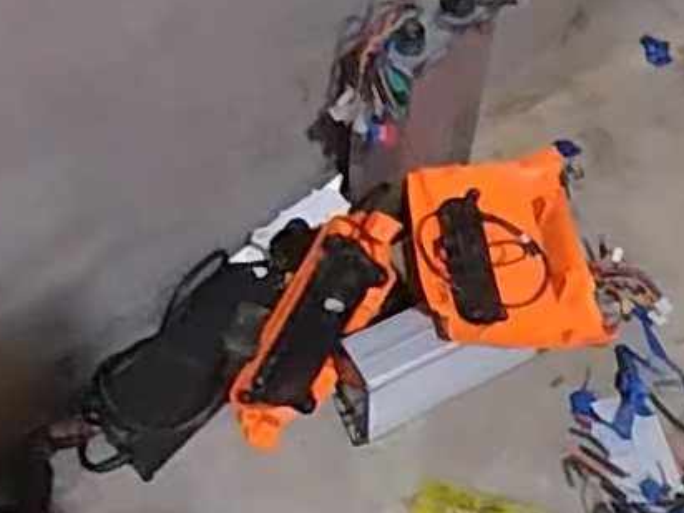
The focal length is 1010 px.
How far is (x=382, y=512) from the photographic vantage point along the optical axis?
1.033 meters

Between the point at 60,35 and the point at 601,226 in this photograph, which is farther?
the point at 601,226

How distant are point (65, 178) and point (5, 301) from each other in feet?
0.424

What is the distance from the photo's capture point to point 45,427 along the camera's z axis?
105.3 cm

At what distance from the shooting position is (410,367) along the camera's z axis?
3.365 feet

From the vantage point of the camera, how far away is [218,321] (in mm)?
1097

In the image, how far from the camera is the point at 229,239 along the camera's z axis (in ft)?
3.650

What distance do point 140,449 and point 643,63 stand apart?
89.9 centimetres

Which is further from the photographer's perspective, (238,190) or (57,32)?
(238,190)

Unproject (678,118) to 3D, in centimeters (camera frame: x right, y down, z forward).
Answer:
(48.2, -19.8, 141.6)

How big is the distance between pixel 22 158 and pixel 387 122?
33.7cm

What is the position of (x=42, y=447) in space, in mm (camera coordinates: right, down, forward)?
(-298, 190, 1051)

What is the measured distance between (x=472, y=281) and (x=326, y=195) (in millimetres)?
233

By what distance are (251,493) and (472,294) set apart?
0.302 metres

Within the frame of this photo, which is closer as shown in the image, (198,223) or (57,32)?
(57,32)

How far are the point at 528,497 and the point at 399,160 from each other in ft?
1.320

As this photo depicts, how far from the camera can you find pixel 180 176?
0.971 metres

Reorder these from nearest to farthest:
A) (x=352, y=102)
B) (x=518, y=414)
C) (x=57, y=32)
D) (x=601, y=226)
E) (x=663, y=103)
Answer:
(x=57, y=32) → (x=352, y=102) → (x=518, y=414) → (x=601, y=226) → (x=663, y=103)

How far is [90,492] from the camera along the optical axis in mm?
1065

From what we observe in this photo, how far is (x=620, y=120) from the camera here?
143.1 cm

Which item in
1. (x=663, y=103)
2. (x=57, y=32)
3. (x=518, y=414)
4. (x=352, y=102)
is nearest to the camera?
(x=57, y=32)

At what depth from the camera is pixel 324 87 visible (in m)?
1.124

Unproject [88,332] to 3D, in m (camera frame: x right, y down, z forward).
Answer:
(-0.255, 0.077, 1.060)
